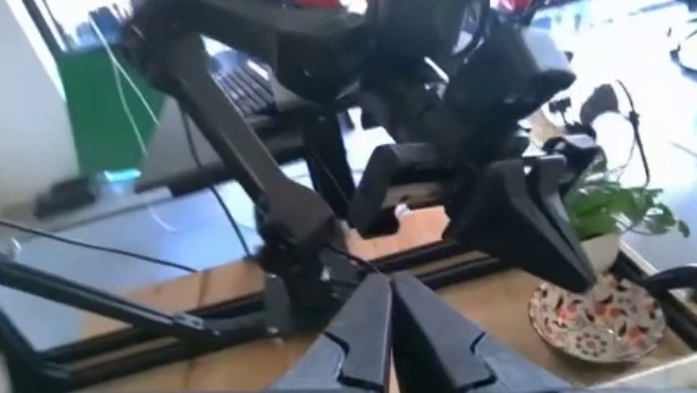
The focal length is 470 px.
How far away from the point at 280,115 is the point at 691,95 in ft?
9.974

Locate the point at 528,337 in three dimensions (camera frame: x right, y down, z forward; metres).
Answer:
(0.198, 0.156, 0.508)

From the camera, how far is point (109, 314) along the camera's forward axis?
0.538 meters

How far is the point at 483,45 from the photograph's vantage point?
265 mm

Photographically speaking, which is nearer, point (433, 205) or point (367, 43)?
point (433, 205)

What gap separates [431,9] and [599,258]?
394 millimetres

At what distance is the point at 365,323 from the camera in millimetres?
77

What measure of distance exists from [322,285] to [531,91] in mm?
394

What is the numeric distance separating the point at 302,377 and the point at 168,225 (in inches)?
111.91

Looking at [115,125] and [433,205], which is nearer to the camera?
[433,205]

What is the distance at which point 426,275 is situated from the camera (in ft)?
2.020

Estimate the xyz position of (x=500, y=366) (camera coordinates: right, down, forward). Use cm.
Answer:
(2.1, 2.3, 6.3)

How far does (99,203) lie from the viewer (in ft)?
10.505

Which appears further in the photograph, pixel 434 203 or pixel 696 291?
pixel 696 291

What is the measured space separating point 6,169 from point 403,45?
372.6cm

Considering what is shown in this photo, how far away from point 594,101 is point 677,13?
7.019 ft

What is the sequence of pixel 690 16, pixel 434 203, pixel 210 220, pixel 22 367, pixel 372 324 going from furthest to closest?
pixel 690 16
pixel 210 220
pixel 22 367
pixel 434 203
pixel 372 324

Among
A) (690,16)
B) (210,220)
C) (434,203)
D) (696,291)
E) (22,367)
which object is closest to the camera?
(434,203)

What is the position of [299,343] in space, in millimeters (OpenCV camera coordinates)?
(-61, 183, 576)

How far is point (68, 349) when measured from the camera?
0.620 m

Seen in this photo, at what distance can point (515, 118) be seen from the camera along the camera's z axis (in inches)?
10.61

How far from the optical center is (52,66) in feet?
9.996

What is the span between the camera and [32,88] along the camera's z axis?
302.8cm
